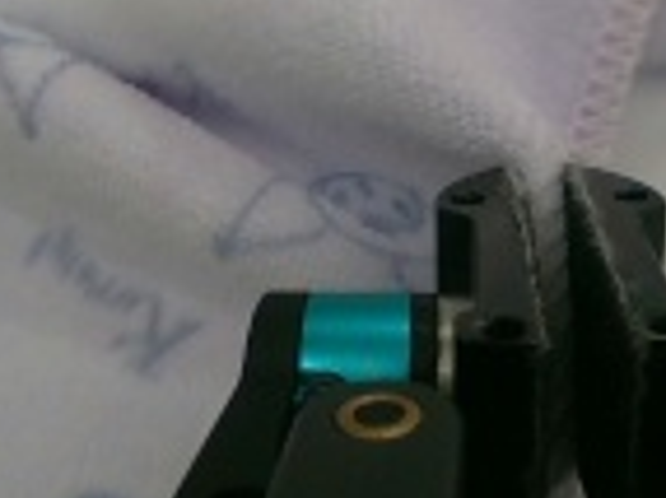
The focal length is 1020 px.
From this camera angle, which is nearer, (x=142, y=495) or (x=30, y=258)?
(x=142, y=495)

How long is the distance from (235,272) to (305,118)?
0.020 m

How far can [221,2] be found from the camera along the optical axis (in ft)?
0.400

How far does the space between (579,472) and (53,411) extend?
55 mm

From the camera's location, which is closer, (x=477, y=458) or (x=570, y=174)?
(x=477, y=458)

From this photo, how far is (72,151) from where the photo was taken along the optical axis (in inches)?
4.77

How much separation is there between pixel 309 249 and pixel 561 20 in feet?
0.129

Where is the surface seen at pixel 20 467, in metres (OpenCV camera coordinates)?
(-0.031, 0.022, 0.105)

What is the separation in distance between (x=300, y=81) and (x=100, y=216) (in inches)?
1.10

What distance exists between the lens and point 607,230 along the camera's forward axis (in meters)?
0.088

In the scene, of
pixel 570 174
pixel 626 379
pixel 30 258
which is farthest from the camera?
pixel 30 258

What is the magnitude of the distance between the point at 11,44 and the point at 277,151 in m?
0.037

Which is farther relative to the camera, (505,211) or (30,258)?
(30,258)

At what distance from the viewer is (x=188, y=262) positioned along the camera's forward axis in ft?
0.377

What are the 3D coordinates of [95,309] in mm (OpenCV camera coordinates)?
(-26, 7, 117)

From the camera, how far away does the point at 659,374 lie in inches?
2.93

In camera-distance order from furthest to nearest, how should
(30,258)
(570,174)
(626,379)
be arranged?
(30,258) > (570,174) > (626,379)

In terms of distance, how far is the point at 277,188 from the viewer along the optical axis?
0.118 m

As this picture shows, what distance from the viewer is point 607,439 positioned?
0.267 feet

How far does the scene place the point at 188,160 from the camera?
119mm

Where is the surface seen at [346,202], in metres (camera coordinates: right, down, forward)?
(0.002, -0.005, 0.117)

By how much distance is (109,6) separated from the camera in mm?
135
